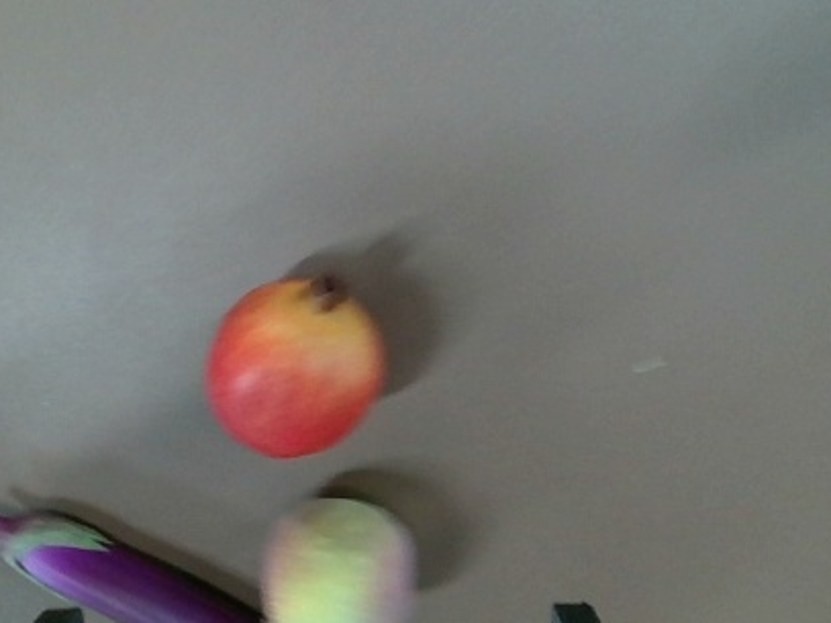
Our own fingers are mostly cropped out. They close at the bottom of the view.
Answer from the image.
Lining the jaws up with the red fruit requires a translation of 19 mm left and 25 mm up.
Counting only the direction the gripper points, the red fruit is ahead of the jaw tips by 173 mm.
